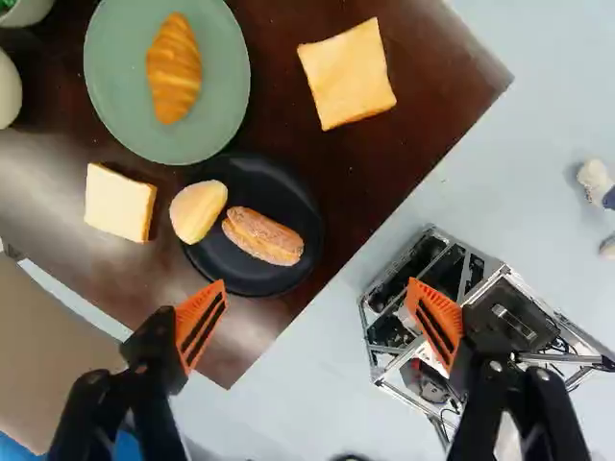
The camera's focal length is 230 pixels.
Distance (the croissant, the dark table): 0.275 meters
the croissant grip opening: 0.082 meters
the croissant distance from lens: 0.326 meters
